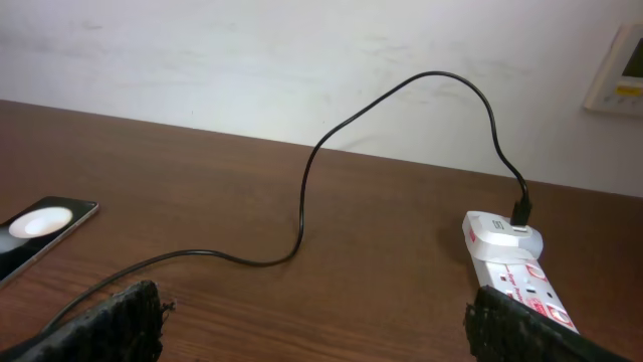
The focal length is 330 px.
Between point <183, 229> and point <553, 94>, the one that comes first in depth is point <183, 229>.
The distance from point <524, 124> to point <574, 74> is 97 mm.
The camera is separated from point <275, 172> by 526 mm.
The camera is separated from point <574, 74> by 507 mm.
